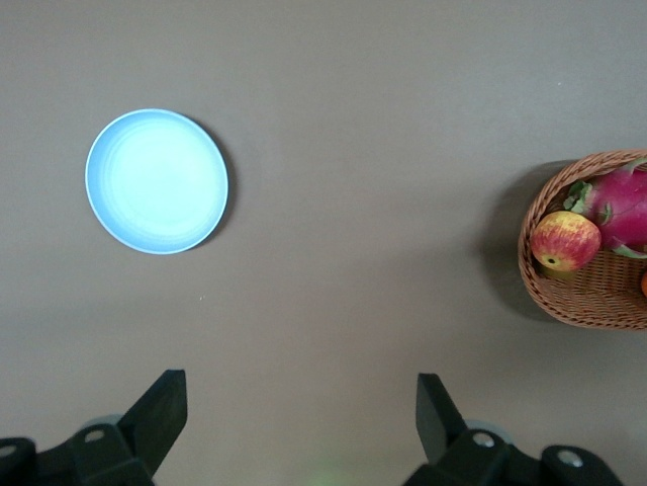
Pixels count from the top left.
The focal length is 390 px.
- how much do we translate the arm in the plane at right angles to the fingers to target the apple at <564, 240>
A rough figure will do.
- 29 cm to the right; 4 cm up
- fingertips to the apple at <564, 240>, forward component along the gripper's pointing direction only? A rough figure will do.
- 30 cm
